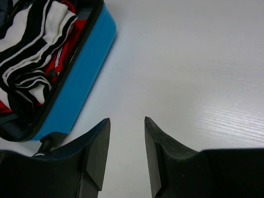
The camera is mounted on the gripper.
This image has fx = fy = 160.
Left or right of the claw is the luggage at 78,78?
left
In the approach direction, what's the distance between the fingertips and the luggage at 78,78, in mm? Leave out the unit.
198
